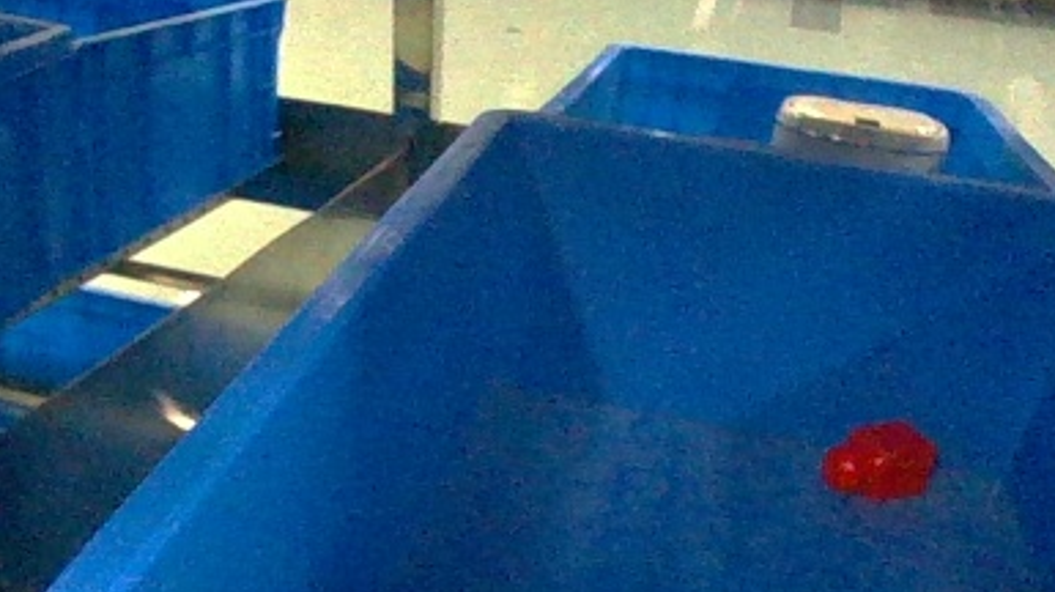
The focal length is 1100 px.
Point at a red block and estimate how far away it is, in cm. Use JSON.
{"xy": [880, 459], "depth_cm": 60.9}
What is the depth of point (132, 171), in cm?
86.3
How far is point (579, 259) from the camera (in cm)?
64.9
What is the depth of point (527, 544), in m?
0.56
